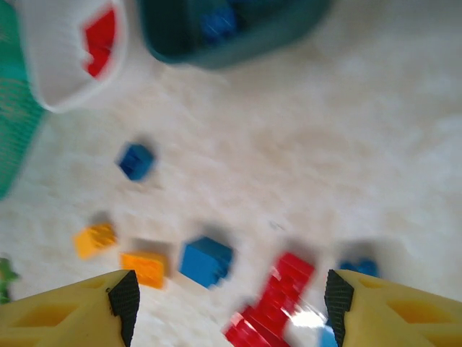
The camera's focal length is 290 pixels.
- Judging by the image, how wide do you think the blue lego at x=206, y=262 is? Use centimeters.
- approximately 4.8 centimeters
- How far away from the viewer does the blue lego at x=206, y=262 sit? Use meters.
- approximately 0.261 meters
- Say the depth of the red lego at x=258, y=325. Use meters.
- approximately 0.255 meters
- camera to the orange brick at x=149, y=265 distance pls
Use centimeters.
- approximately 31.1 centimeters
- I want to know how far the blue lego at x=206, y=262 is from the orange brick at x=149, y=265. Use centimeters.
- approximately 8.5 centimeters
